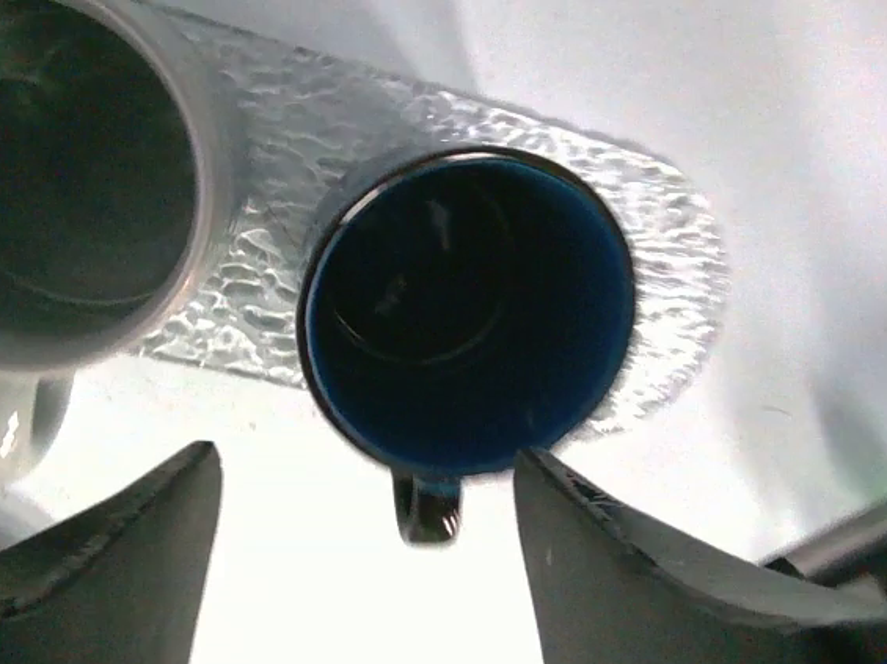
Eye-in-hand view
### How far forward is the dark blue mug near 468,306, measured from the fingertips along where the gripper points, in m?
0.097 m

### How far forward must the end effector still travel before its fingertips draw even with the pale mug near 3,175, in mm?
107 mm

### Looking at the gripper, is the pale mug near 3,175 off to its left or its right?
left

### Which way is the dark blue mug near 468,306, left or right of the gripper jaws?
right

